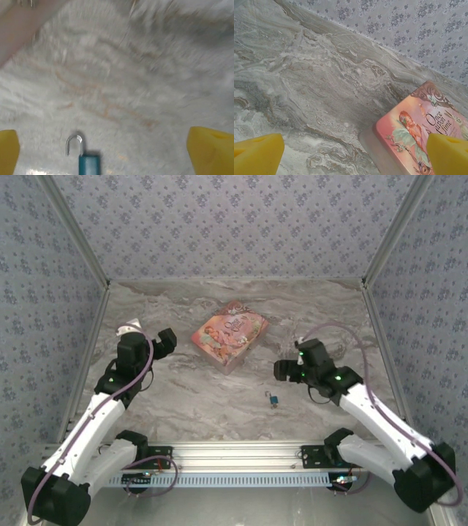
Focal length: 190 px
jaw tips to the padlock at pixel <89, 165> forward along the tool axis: 7 centimeters.
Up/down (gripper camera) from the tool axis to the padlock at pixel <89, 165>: Down.
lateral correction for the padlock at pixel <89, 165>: Left.
